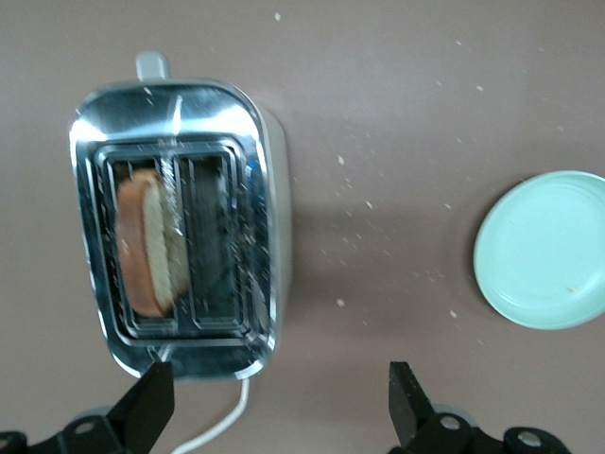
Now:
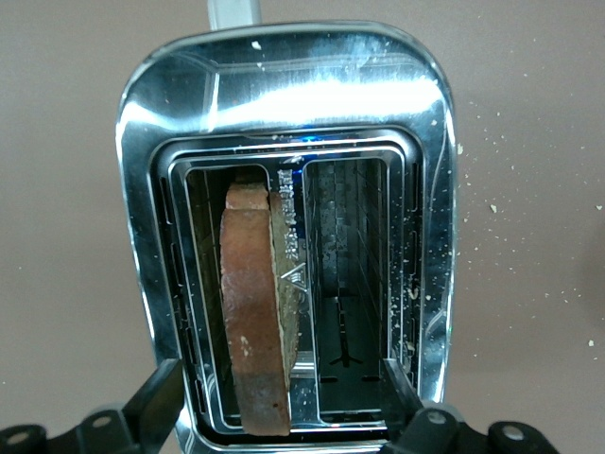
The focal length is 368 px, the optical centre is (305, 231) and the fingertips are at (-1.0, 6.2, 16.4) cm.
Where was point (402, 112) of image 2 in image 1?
[229, 129]
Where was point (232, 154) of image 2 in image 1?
[136, 152]
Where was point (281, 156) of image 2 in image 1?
[164, 153]
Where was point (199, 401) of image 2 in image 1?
[118, 309]
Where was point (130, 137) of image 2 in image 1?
[79, 142]
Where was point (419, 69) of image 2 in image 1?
[237, 105]
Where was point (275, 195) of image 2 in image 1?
[161, 175]
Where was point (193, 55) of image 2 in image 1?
[114, 96]
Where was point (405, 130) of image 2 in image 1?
[234, 139]
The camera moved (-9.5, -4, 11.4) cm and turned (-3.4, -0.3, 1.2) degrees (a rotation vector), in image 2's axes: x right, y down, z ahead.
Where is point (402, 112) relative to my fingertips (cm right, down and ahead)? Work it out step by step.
In image 1: (229, 129)
Lens distortion: small
Without the rotation = (229, 129) rotated by (3.4, 0.3, -1.2) degrees = (227, 107)
Shift in x = 227 − 402 = -175 px
Pixels from centre = 227 − 305 = -78 px
Depth = (focal length × move right − pixels from centre × move ahead) / shift = (368 × (-9.5) − (-78) × 11.4) / (-175) = (-3496 − (-889.2)) / (-175) = -2606.8 / (-175) = 14.9 cm
Right of the camera = (x − centre x) × depth / focal length = (402 − 305) × 14.9 / 368 = 3.9 cm
Down from the camera = (y − centre y) × depth / focal length = (112 − 231) × 14.9 / 368 = -4.8 cm
From the fingertips = (right, down, depth) − fingertips = (3.9, -4.8, 14.9) − (-1.0, 6.2, 16.4) = (4.9, -11.0, -1.5) cm
Between the fingers? no
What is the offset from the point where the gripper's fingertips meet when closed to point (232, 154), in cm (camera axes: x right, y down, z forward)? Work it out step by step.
In image 1: (136, 152)
Lens distortion: small
Without the rotation = (136, 152) rotated by (3.4, 0.3, -1.2) degrees = (134, 133)
Shift in x = 134 − 232 = -98 px
Pixels from centre = 134 − 305 = -171 px
Depth = (focal length × move right − pixels from centre × move ahead) / shift = (368 × (-9.5) − (-171) × 11.4) / (-98) = (-3496 − (-1949.4)) / (-98) = -1546.6 / (-98) = 15.8 cm
Right of the camera = (x − centre x) × depth / focal length = (232 − 305) × 15.8 / 368 = -3.1 cm
Down from the camera = (y − centre y) × depth / focal length = (154 − 231) × 15.8 / 368 = -3.3 cm
From the fingertips = (right, down, depth) − fingertips = (-3.1, -3.3, 15.8) − (-1.0, 6.2, 16.4) = (-2.1, -9.5, -0.6) cm
Between the fingers? no
